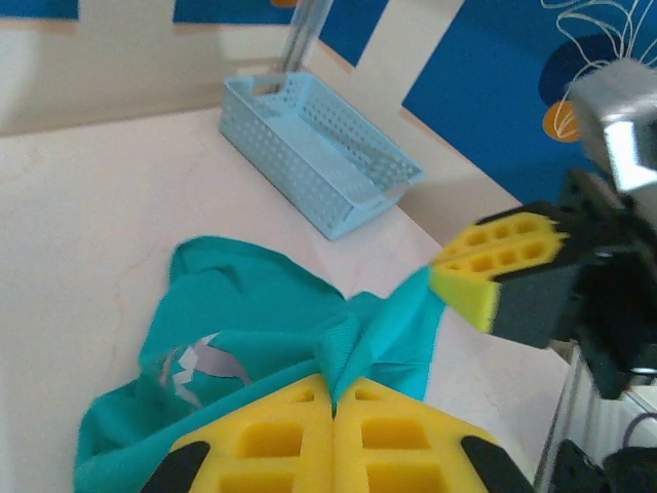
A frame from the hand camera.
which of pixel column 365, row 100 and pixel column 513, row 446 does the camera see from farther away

Pixel column 365, row 100

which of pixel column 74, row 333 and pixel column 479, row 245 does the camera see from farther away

Pixel column 74, row 333

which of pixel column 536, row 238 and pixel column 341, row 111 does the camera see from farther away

Pixel column 341, row 111

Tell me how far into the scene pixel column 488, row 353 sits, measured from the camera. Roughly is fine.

57 cm

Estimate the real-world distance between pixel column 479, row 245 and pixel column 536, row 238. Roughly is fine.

3 cm

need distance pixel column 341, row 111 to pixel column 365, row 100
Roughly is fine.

6 cm

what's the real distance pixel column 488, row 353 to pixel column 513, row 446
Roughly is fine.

12 cm

